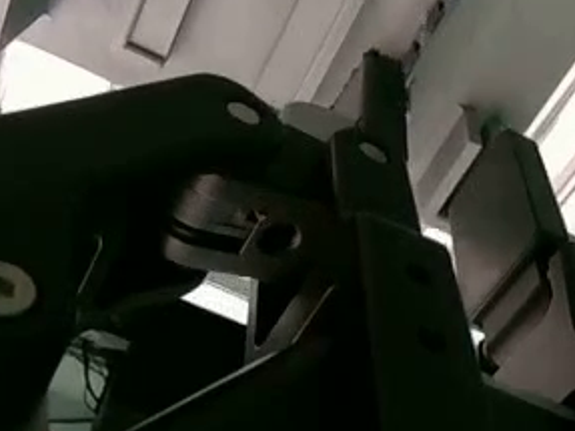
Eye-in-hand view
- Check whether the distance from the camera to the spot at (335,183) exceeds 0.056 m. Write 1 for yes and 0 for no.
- 1
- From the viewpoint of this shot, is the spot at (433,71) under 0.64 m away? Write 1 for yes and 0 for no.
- 1
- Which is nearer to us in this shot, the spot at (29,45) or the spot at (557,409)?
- the spot at (557,409)
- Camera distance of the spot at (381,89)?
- 0.148 m
